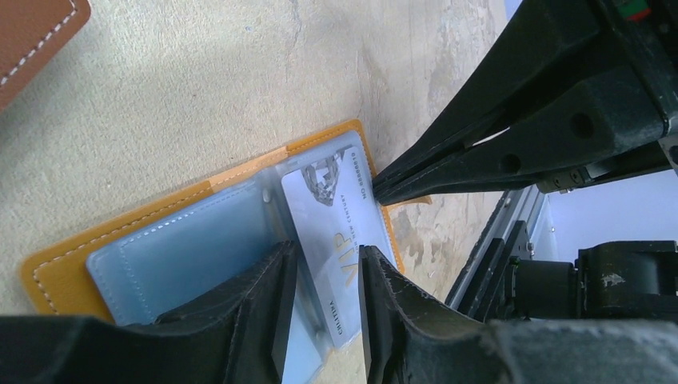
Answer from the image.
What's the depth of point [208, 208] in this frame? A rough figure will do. 5 in, roughly.
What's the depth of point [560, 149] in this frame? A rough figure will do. 4 in, roughly.
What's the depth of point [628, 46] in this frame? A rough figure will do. 3 in, roughly.
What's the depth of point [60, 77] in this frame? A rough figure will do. 4 in, roughly.
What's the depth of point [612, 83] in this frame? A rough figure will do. 4 in, roughly.
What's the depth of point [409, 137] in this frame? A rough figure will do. 10 in, roughly.
